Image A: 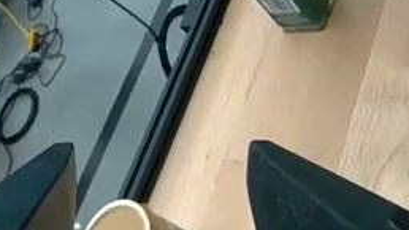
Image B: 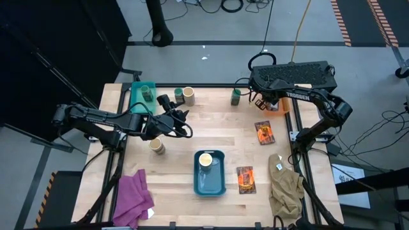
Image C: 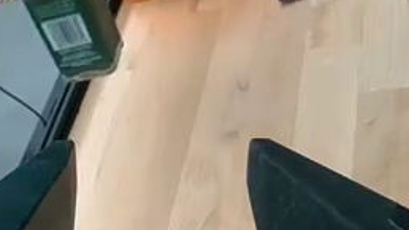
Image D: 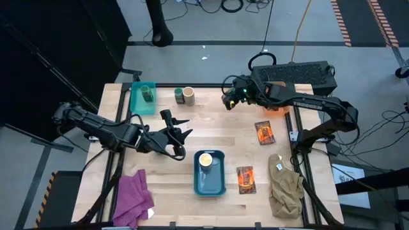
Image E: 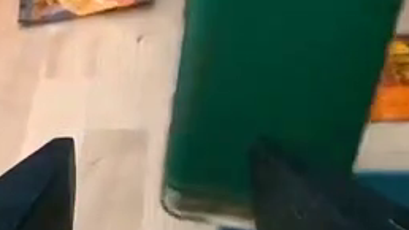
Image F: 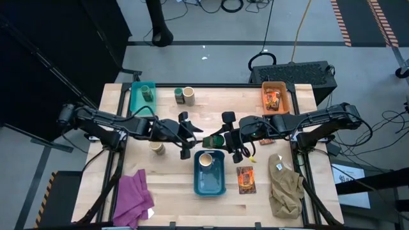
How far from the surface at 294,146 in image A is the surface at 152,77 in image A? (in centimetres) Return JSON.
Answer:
{"result_cm": 153.4}
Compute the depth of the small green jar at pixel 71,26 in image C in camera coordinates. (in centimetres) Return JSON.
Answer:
{"result_cm": 32.7}
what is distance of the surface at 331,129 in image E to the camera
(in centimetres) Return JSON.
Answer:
{"result_cm": 11.3}
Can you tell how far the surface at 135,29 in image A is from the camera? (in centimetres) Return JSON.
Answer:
{"result_cm": 213.5}
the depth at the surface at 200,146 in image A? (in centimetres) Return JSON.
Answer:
{"result_cm": 46.7}
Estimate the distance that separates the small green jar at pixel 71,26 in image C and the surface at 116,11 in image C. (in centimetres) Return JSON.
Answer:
{"result_cm": 32.9}
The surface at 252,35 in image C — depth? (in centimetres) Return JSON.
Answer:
{"result_cm": 50.9}
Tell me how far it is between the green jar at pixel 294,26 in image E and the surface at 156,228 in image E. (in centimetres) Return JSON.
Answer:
{"result_cm": 25.6}
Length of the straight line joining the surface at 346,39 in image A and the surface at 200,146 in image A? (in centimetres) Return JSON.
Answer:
{"result_cm": 15.0}
